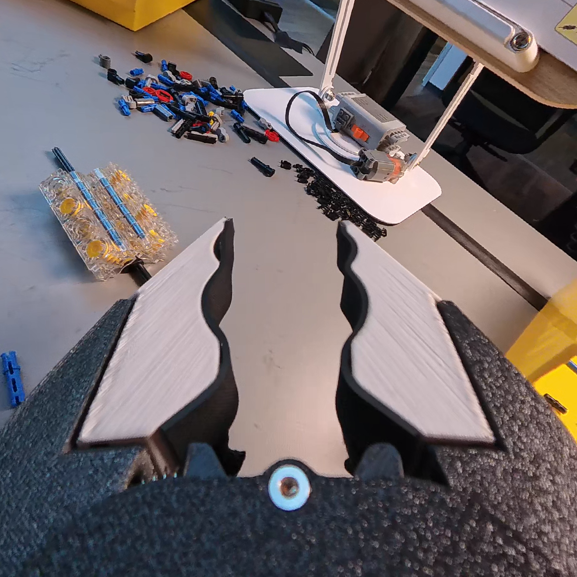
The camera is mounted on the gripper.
The straight-line distance between the surface at [271, 273] and the surface at [90, 99] is two hundred ten millimetres.
Going straight from the surface at [115, 19] to the surface at [296, 353] covers four hundred seven millimetres.
Looking at the surface at [110, 185] and the surface at [271, 273], what sits nearer the lens is the surface at [110, 185].
Looking at the surface at [43, 226] and the surface at [90, 99], the camera sits closer to the surface at [43, 226].
Measured in 3D, the distance from the surface at [110, 185] to the surface at [137, 84] is one hundred sixty-two millimetres.
Compared with the surface at [296, 353], the surface at [137, 84] is farther from the lens by ninety-two millimetres.
By my estimate, the surface at [115, 19] is three hundred fifty-nine millimetres from the camera.
